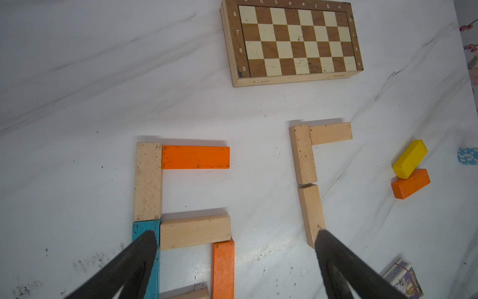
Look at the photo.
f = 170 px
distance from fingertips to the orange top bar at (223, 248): 6.0 in
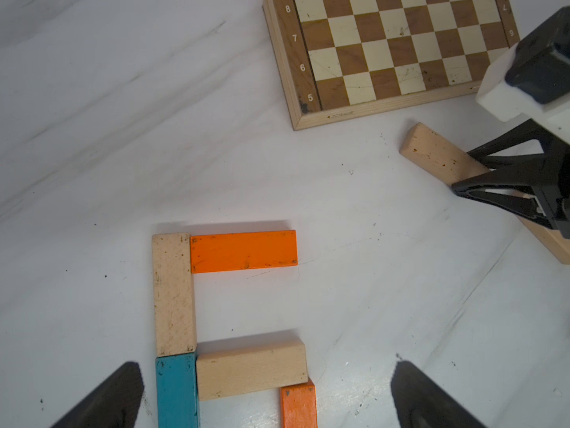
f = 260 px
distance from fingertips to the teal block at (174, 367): 5.5 in
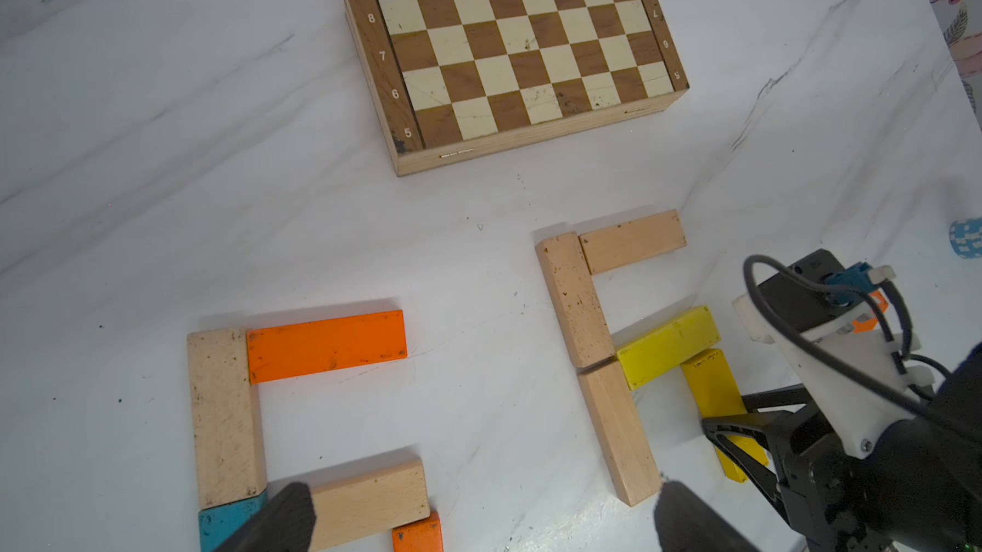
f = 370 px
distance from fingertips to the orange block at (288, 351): 6.7 in
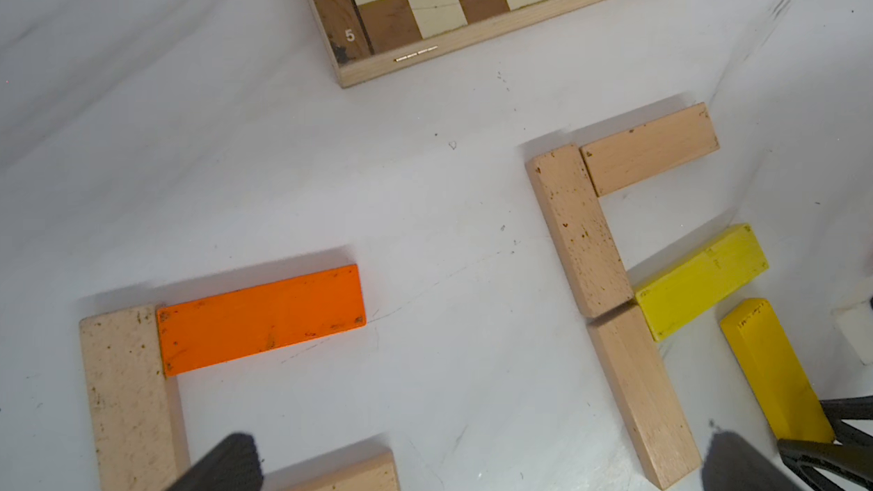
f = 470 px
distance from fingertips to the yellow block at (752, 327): 9.5 in
